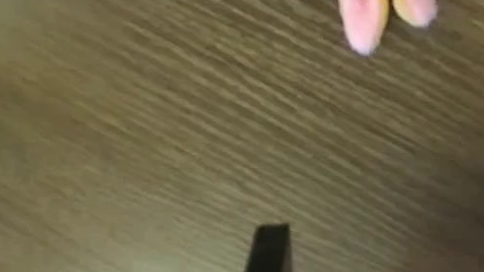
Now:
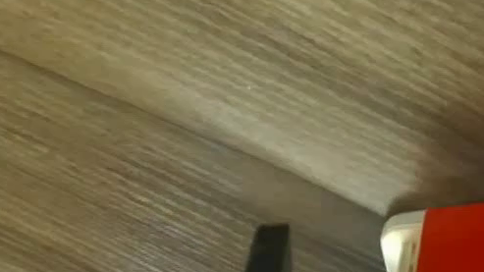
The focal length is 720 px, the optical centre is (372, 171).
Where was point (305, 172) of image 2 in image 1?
out of view
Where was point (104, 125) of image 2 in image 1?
out of view
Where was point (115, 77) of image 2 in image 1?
out of view
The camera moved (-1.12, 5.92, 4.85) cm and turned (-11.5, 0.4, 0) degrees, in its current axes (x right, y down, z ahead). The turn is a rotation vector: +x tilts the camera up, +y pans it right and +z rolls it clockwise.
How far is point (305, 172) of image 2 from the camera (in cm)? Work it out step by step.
Same point in image 1: out of view, so can't triangulate
Depth by eye ≈ 23.8 cm
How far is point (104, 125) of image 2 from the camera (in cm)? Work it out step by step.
Same point in image 1: out of view, so can't triangulate
Depth by eye ≈ 24.4 cm
